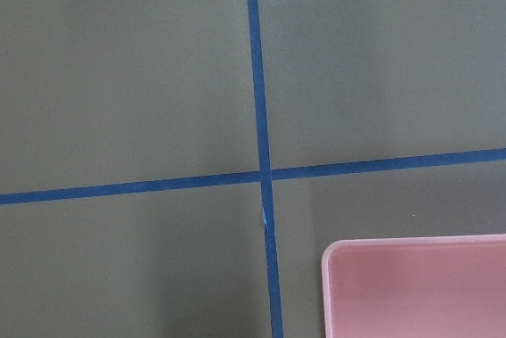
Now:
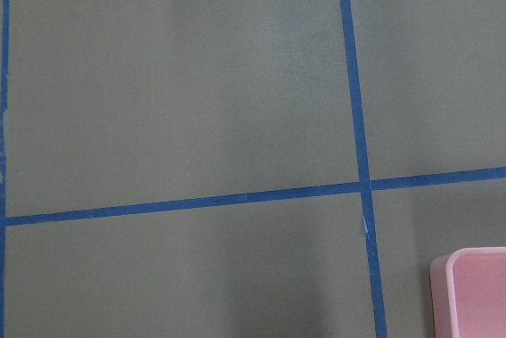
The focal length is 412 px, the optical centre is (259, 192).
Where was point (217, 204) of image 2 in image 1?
[111, 193]
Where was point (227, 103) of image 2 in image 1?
[125, 84]
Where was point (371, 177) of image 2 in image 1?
[272, 167]
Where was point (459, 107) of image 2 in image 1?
[360, 96]
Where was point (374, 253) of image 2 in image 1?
[272, 245]
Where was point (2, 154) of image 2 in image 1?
out of view
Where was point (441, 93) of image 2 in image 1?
[343, 81]
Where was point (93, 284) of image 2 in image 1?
out of view
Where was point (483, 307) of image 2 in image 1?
[377, 300]
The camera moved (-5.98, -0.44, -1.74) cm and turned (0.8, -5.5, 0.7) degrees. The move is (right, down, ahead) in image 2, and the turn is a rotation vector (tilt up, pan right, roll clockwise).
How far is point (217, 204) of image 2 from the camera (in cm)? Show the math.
Match in image 1: (111, 193)
Lens distortion: small
With the camera's turn undone = (111, 193) rotated by (-0.8, 5.5, -0.7) degrees = (154, 200)
Parallax in x = 154 − 217 = -63 px
Pixels from centre = 154 − 259 = -105 px
Depth = (focal length × move right − pixels from centre × move ahead) / parallax = (412 × (-5.98) − (-105) × (-1.74)) / (-63) = (-2463.76 − 182.7) / (-63) = -2646.46 / (-63) = 42.0 cm
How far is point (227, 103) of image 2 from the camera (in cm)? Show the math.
Match in image 1: (125, 84)
Lens distortion: small
With the camera's turn undone = (125, 84) rotated by (-0.8, 5.5, -0.7) degrees = (167, 94)
Parallax in x = 167 − 227 = -60 px
Pixels from centre = 167 − 259 = -92 px
Depth = (focal length × move right − pixels from centre × move ahead) / parallax = (412 × (-5.98) − (-92) × (-1.74)) / (-60) = (-2463.76 − 160.08) / (-60) = -2623.84 / (-60) = 43.7 cm
